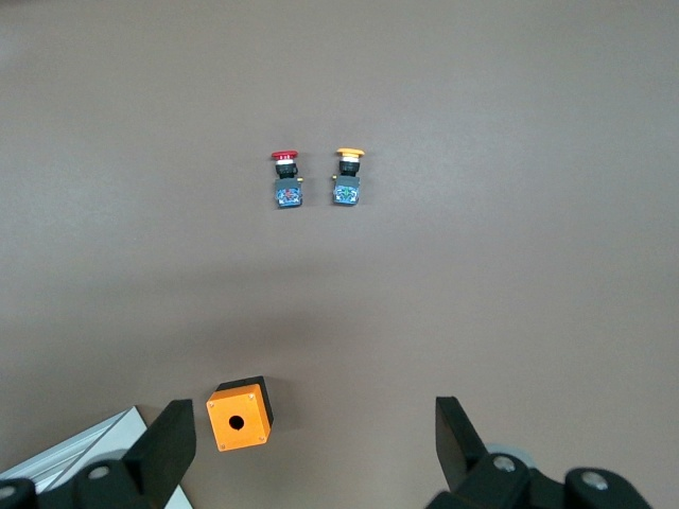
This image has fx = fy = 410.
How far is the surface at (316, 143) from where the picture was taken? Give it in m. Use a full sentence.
From the lens, the surface at (316, 143) is about 0.598 m away.

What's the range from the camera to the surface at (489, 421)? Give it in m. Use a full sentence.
From the viewpoint of this photo, the surface at (489, 421) is 0.642 m away.

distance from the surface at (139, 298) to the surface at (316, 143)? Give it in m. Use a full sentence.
The straight-line distance between the surface at (139, 298) and the surface at (316, 143) is 0.359 m.

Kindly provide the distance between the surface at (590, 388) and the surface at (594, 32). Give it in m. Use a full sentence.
Going straight from the surface at (590, 388) to the surface at (594, 32) covers 0.526 m.

